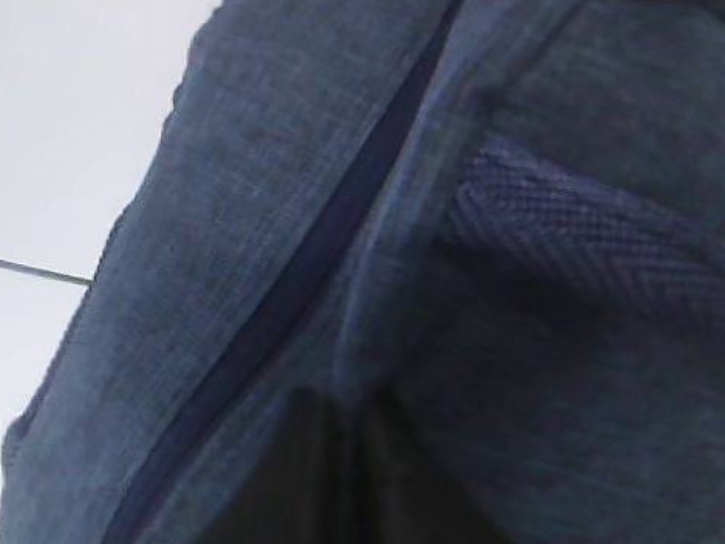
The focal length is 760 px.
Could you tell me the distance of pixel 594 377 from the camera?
12.6cm

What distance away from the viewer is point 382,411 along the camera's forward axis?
10.7cm

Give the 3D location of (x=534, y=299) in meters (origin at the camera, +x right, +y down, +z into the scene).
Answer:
(0.028, 0.004, 0.127)

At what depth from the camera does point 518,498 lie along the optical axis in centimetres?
12.0

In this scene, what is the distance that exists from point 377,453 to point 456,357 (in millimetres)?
31

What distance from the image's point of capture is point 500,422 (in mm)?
122

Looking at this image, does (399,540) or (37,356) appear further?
(37,356)

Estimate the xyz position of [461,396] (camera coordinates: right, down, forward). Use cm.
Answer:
(1.6, 2.0, 12.2)

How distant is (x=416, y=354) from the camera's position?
0.121m

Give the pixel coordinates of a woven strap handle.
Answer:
(606, 263)

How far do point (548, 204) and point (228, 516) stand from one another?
0.069 m

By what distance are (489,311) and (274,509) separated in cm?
5.5

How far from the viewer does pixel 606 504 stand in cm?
12.2

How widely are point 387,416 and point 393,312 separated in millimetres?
18

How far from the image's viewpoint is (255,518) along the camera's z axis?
82 mm

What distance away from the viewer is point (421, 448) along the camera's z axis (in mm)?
98
